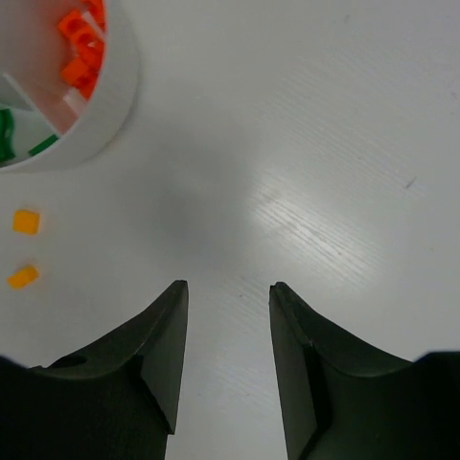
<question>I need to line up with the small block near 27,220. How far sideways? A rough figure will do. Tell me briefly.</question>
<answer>It's 16 cm left.</answer>
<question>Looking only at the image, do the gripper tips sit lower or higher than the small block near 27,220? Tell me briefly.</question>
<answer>The gripper tips are lower in the image.</answer>
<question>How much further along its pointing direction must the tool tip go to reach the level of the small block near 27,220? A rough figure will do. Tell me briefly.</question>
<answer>The small block near 27,220: 12 cm.</answer>
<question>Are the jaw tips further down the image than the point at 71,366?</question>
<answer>No.</answer>
